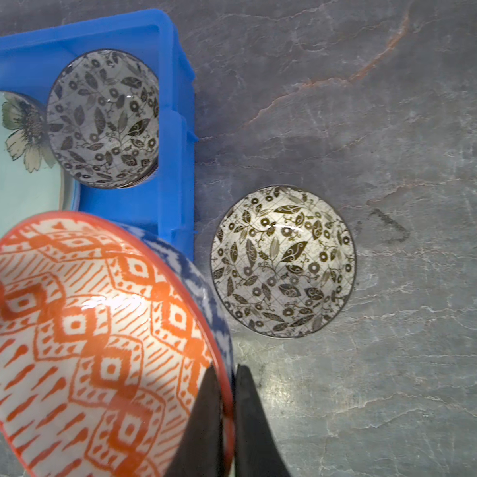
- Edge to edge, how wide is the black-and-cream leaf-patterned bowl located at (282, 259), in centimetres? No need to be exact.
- 12 centimetres
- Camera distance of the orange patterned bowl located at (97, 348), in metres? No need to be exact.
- 0.14 metres
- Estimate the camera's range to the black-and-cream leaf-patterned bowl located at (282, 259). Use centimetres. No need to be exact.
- 27 centimetres
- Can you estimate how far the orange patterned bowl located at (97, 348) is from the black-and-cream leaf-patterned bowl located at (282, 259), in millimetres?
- 180 millimetres
